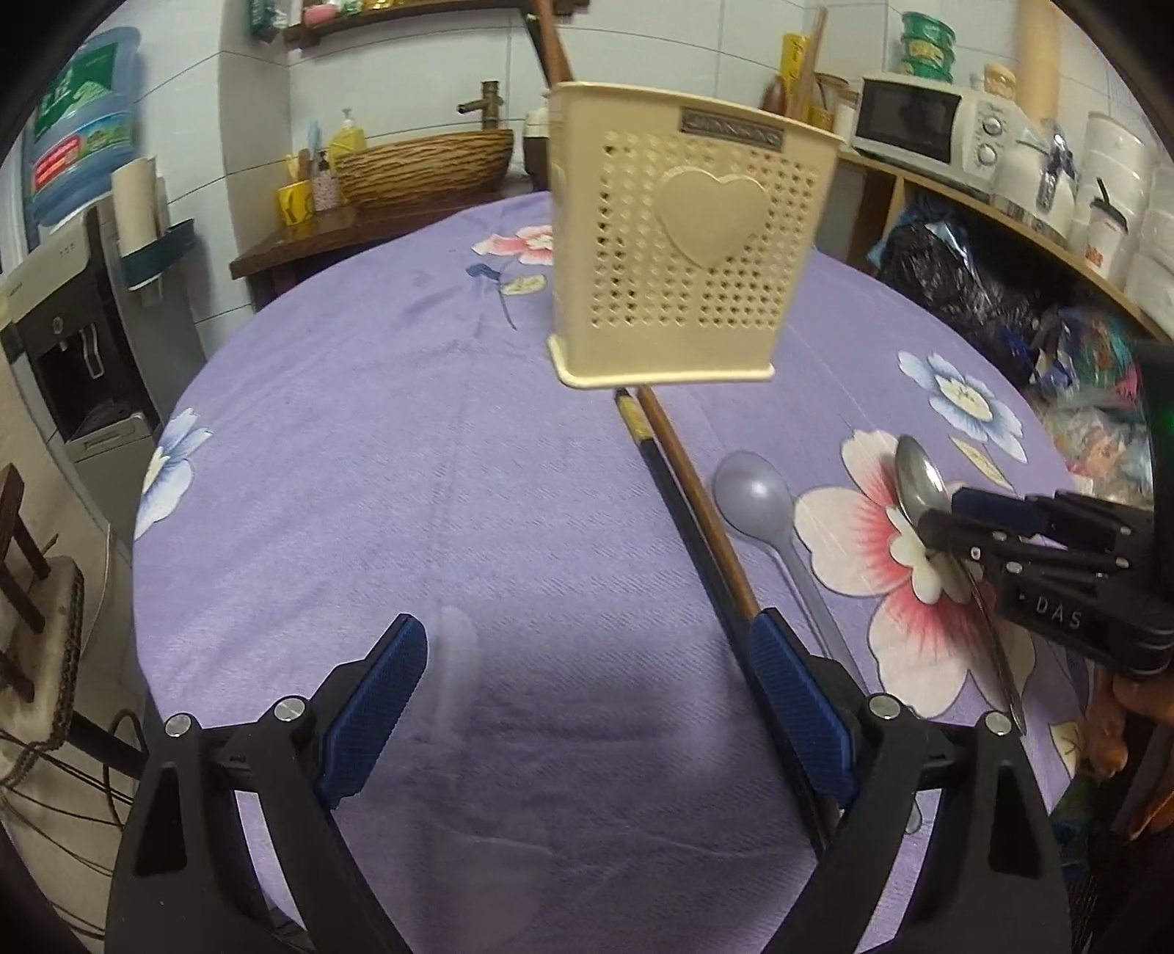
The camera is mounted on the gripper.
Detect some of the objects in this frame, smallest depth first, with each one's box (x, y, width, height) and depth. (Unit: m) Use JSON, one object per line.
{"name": "black chopstick", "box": [615, 389, 223, 469], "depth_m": 0.094}
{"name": "beige plastic basket", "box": [548, 82, 294, 306], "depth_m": 0.174}
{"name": "brown wooden chopstick", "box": [636, 386, 124, 235], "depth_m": 0.179}
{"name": "woven basin", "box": [336, 129, 178, 76], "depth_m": 0.607}
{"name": "yellow cup", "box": [277, 181, 38, 44], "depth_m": 0.720}

